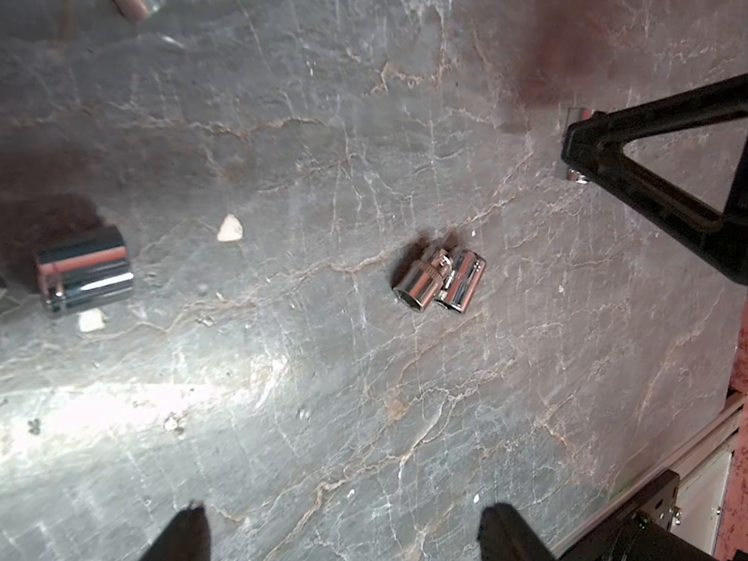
[request] Lining up with the shiny socket at <84, 268> — what's the left/right and up/down move for the gripper in centimeters?
[reply] left: 6.5; up: 2.9
[request] How far to go forward till I'm level with the shiny socket at <84, 268> in centimeters?
[reply] 4.6
